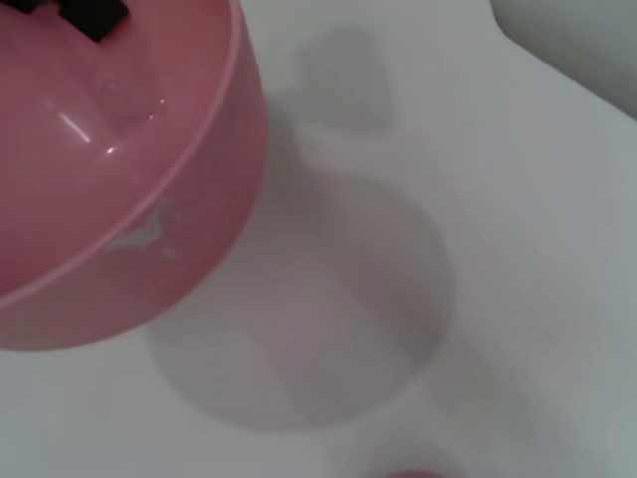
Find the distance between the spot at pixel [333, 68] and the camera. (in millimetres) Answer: Its depth is about 400 millimetres.
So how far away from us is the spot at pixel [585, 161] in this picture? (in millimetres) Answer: Roughly 331 millimetres from the viewpoint.
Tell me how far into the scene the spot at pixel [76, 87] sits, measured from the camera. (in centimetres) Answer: About 30.6 centimetres.
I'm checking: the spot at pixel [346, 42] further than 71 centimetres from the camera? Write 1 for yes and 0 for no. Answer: 0
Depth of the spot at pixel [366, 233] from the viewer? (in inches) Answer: Depth: 12.9 inches.
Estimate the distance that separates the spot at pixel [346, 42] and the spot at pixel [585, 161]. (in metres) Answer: Best guess: 0.176 metres.
